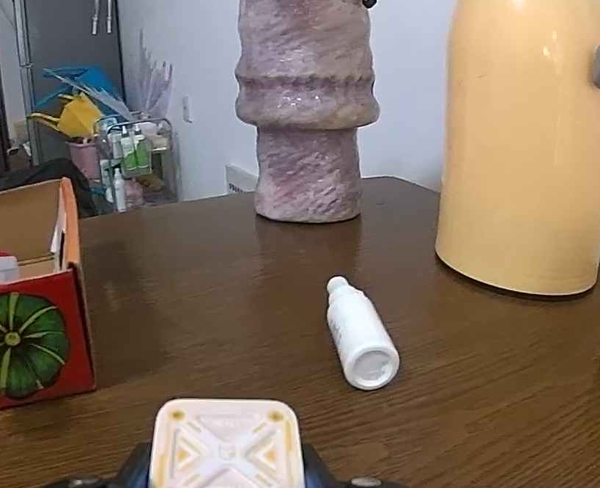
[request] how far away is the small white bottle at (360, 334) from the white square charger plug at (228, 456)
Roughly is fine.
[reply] 17 centimetres
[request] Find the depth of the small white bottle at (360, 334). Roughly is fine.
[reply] 28 centimetres
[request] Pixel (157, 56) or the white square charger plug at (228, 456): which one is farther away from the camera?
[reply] pixel (157, 56)
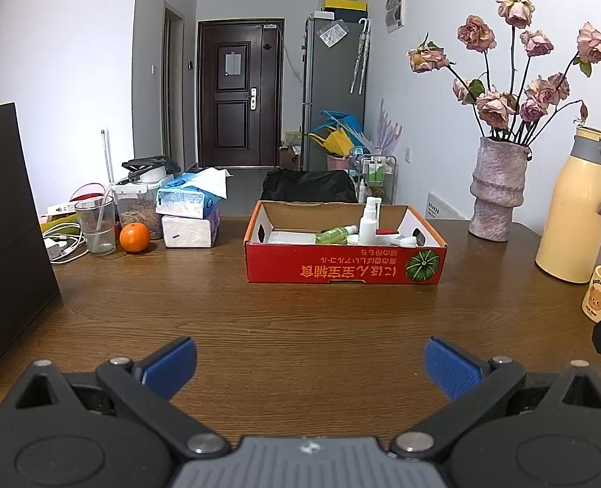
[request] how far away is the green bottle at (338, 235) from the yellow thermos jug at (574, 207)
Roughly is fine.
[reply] 49 centimetres
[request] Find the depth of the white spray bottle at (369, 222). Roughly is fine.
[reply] 59 centimetres
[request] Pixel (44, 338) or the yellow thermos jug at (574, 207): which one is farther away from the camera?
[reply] the yellow thermos jug at (574, 207)
